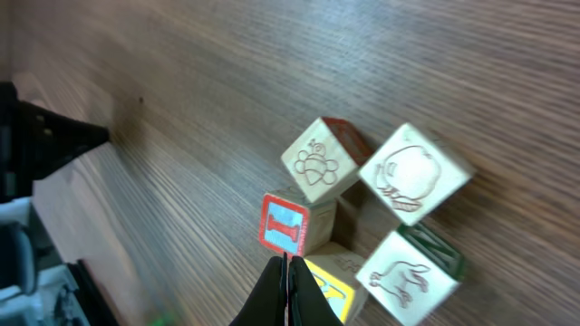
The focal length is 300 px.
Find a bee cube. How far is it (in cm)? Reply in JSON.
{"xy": [327, 154], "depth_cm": 13.3}
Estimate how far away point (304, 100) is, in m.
0.173
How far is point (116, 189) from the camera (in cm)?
32.9
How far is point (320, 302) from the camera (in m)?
0.064
